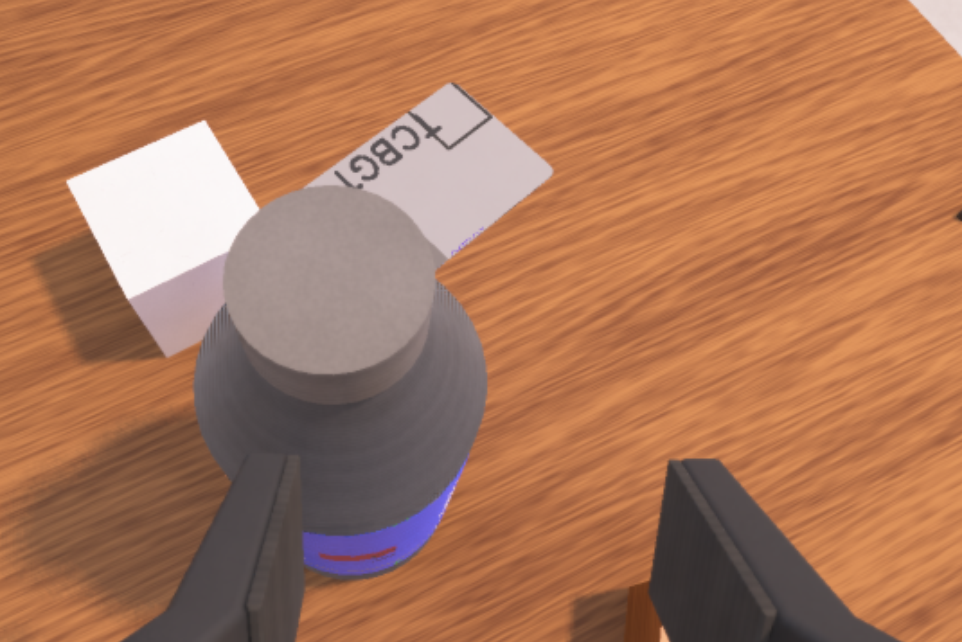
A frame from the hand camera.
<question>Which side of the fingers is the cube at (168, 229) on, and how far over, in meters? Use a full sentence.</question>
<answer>For the fingers to line up with the cube at (168, 229), the hand should shift 0.075 meters to the left.</answer>
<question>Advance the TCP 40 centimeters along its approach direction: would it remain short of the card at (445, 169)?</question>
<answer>No</answer>
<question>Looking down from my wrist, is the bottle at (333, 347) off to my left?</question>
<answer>Yes</answer>
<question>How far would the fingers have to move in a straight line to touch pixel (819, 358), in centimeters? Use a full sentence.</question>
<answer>Pixel (819, 358) sits 20.6 centimeters from the gripper's fingertips.</answer>
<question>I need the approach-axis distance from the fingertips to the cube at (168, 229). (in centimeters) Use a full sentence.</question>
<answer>The approach depth from the fingertips to the cube at (168, 229) is about 13.4 centimeters.</answer>
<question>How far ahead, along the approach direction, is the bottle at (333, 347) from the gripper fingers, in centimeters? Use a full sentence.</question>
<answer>Depth-wise, along the approach, the bottle at (333, 347) lies in front of the fingers by 1.7 centimeters.</answer>
